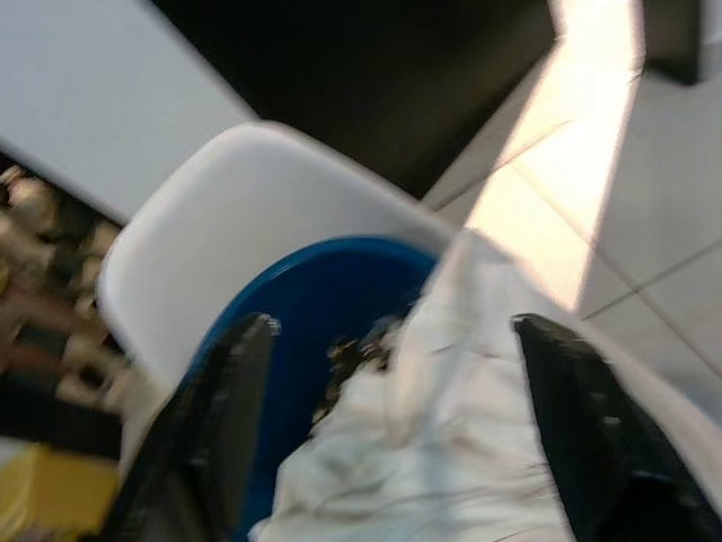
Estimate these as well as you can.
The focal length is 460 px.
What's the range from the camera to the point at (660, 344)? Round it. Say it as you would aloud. Eighty-one centimetres.
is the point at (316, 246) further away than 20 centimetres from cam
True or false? True.
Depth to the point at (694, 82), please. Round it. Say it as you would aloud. Ninety-eight centimetres.
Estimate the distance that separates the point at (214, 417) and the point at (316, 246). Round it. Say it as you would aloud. Thirty-three centimetres.
